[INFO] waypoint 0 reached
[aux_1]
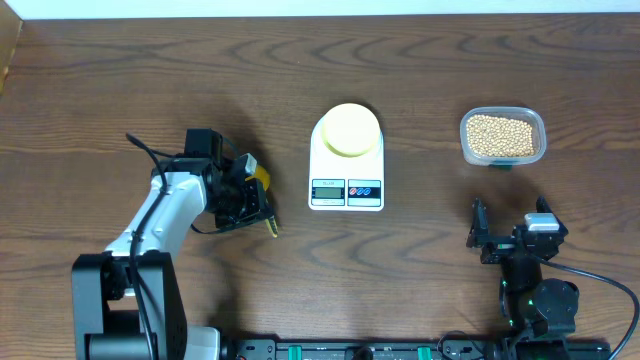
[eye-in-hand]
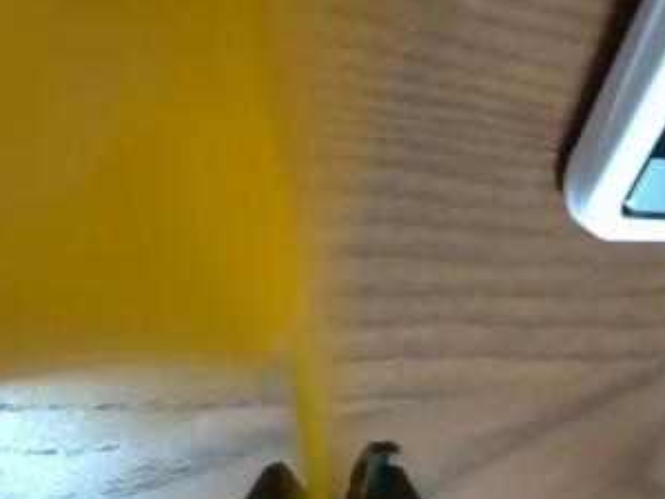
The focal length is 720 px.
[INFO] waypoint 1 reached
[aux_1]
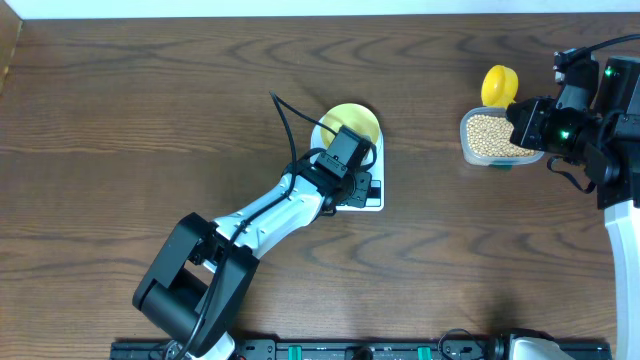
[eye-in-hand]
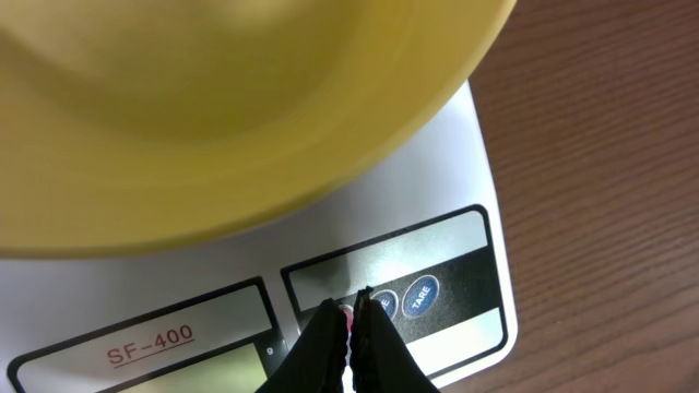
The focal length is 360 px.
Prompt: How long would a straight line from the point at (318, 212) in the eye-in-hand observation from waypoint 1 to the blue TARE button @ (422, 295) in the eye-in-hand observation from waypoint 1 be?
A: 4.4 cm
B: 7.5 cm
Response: A

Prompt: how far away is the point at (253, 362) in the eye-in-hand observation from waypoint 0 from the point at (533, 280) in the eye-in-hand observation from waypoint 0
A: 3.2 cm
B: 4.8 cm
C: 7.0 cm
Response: C

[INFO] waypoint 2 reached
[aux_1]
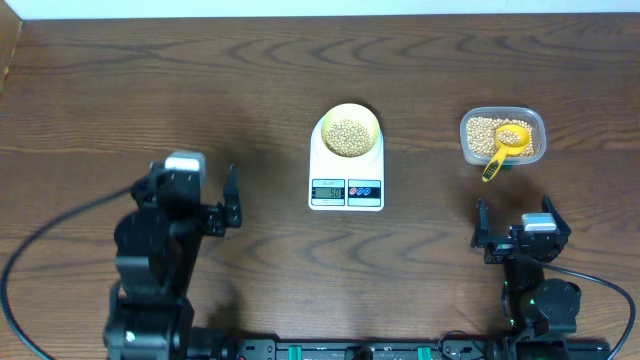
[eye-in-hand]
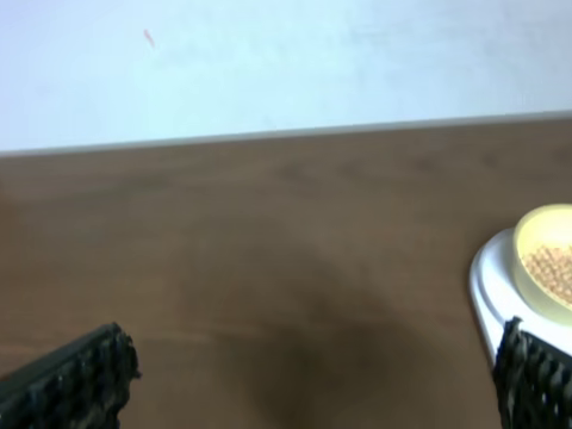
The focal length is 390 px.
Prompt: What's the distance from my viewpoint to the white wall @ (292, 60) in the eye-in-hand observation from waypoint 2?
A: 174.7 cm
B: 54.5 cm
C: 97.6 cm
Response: B

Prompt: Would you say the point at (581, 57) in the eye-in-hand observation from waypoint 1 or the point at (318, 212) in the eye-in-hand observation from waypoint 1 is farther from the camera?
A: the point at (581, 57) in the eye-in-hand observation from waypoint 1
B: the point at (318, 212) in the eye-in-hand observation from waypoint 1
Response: A

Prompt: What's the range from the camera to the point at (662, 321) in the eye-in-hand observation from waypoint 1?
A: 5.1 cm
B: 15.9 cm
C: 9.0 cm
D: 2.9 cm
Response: B

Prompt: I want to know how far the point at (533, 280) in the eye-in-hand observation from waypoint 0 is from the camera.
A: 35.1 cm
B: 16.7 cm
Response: B

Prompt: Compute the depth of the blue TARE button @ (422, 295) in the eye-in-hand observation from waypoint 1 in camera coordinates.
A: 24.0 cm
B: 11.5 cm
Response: B

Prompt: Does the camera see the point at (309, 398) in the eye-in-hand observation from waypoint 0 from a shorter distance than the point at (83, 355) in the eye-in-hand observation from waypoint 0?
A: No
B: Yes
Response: A

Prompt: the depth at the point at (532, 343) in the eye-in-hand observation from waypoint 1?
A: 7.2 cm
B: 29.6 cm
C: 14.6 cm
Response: C

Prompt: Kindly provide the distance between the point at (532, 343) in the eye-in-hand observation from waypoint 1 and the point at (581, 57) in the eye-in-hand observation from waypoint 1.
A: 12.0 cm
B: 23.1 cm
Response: A

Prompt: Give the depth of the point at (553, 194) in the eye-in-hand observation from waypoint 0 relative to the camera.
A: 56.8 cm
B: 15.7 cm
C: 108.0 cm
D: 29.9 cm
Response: B

